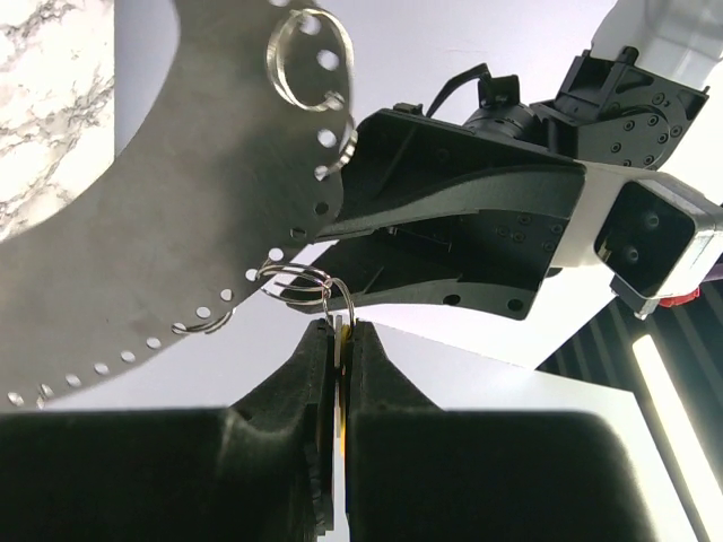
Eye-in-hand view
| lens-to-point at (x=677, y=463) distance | 86.4cm. |
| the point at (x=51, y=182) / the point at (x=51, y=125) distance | 6.6cm. |
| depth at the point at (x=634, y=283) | 19.3cm. |
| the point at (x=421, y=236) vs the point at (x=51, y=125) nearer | The point at (x=421, y=236). |
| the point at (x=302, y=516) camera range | 6.2cm. |
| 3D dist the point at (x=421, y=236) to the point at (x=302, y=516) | 17.4cm. |
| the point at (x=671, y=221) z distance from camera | 17.4cm. |
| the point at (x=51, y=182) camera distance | 48.9cm. |
